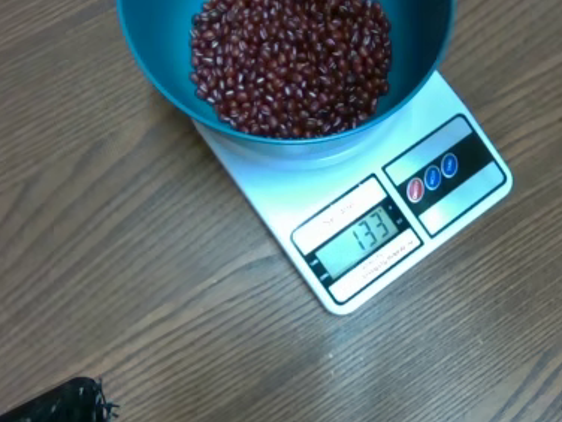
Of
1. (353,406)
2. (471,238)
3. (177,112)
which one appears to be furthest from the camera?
(177,112)

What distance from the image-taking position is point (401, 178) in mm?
304

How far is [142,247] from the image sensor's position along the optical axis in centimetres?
32.3

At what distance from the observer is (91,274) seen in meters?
0.320

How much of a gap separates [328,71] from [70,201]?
185 mm

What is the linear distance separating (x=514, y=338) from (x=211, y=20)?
276 millimetres

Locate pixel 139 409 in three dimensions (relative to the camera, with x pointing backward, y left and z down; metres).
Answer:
(-0.300, 0.085, 0.120)

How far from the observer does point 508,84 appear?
0.337m

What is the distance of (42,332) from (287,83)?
0.212 m

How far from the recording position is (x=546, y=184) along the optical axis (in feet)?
1.048

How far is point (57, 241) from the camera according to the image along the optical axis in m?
0.326

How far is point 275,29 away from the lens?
289 mm

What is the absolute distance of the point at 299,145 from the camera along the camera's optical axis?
0.233 metres

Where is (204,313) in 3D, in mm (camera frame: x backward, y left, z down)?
(-311, 47, 65)

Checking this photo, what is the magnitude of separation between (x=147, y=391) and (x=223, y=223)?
11.3cm

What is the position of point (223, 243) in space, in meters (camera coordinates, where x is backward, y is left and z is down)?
(-0.321, 0.036, 0.021)

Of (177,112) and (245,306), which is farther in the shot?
(177,112)

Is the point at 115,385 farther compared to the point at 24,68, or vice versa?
the point at 24,68

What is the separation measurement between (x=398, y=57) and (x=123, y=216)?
0.657ft

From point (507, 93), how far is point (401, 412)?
23.3 centimetres

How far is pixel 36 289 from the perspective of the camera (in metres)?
0.320

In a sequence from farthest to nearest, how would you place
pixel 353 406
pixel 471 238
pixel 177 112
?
pixel 177 112 > pixel 471 238 > pixel 353 406

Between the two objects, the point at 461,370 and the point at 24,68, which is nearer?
the point at 461,370
